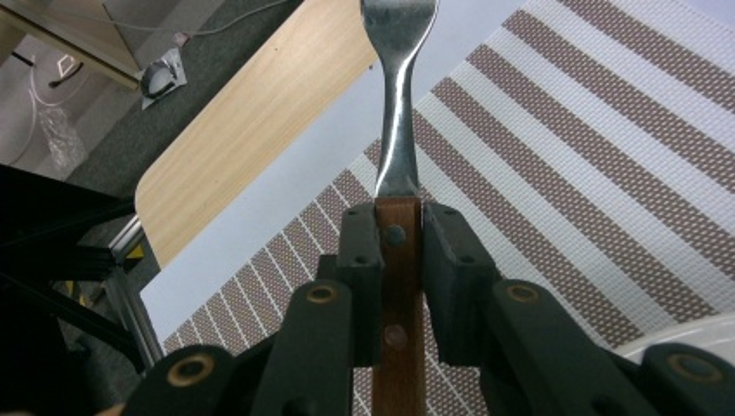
Depth reading at the striped placemat near <605, 148>? Measure in cm. No need to be exact. Reply in plain English.

It's 16 centimetres away.

For the fork near <399, 130> and the spot at pixel <455, 297>, whose distance to the camera is larger? Reply in plain English.

It would be the fork near <399, 130>.

For this image, determine the depth of the spot at pixel <543, 188>. Measure in cm. No need to be exact. Reply in plain English.

I'd estimate 16 centimetres.

What is the Euclidean distance between the spot at pixel <671, 285> and the spot at pixel <543, 188>? Measure in cm. No need to be exact. Reply in plain English.

It's about 6 centimetres.

Is the spot at pixel <137, 68> at a shallower depth than the spot at pixel <226, 63>? Write 1 for yes and 0 for no.

0

camera to the spot at pixel <227, 257> longer than camera to the spot at pixel <671, 285>? Write 1 for yes and 0 for no.

1

How far into the scene is the spot at pixel <491, 153>, counting from the camera? Measure in cm. No need to be exact. Reply in plain English.

Around 17 centimetres.

